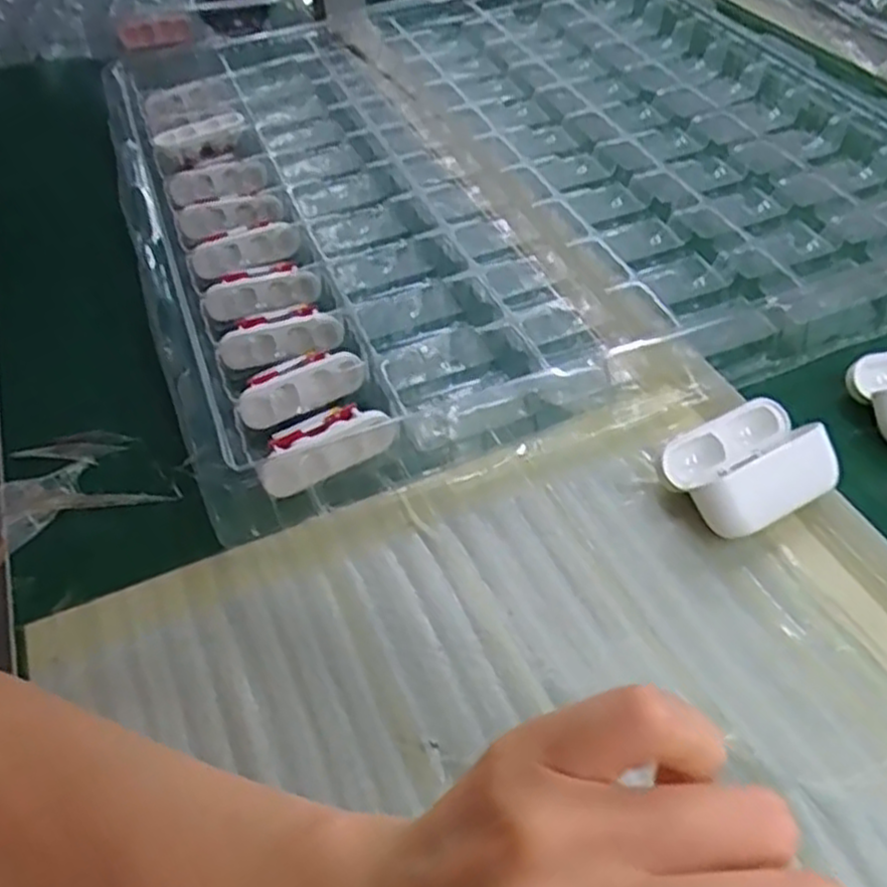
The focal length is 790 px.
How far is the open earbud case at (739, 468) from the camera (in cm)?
33.5
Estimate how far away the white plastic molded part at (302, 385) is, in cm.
38.1
